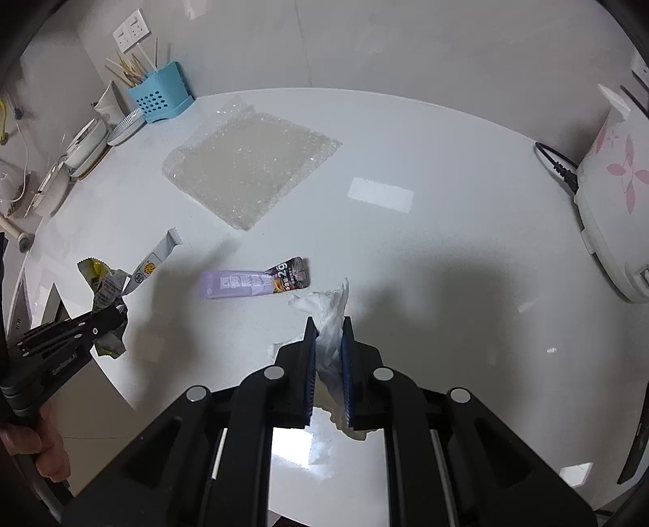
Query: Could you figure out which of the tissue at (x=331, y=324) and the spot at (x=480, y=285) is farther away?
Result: The spot at (x=480, y=285).
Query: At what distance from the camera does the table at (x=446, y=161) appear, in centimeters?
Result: Roughly 26.4 centimeters.
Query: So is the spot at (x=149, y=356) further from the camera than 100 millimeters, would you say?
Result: Yep.
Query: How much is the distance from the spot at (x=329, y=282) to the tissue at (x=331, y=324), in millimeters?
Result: Roughly 106 millimeters.
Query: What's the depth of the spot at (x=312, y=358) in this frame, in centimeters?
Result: Roughly 9.1 centimeters.
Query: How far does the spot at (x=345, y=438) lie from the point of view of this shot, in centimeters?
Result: Roughly 15.9 centimeters.
